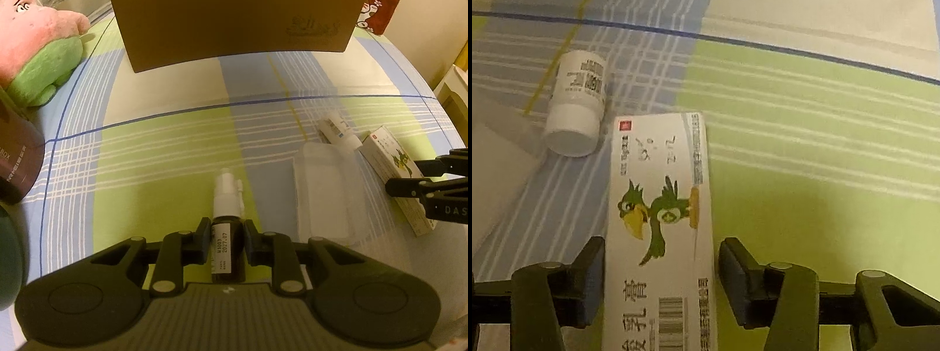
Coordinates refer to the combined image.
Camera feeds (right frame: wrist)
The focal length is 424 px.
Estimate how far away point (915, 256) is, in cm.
16.1
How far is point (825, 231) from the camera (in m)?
0.174
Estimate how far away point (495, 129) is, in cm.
21.8
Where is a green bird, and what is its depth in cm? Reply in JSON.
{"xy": [658, 207], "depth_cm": 14.1}
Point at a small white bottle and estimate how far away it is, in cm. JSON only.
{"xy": [578, 107], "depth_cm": 19.0}
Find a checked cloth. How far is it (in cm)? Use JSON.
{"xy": [834, 123], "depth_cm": 20.1}
